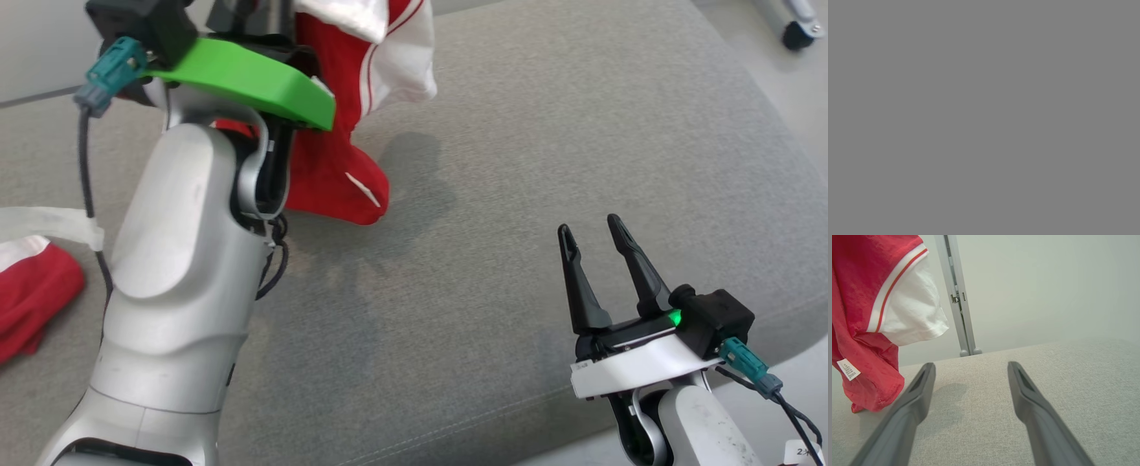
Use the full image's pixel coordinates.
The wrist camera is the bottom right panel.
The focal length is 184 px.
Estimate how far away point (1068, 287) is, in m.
0.729
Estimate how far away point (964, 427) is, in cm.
28.1
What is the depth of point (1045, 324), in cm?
79.9
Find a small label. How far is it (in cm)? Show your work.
Position in the image: (849, 369)
Opposite edges: (842, 359), (855, 377)
Size in the image = √((855 − 842)² + (377 − 359)²) = 22 px
True size ≈ 2.7 cm
Depth = focal length × true size / size in the image = 184 × 2.7 / 22 = 22.6 cm
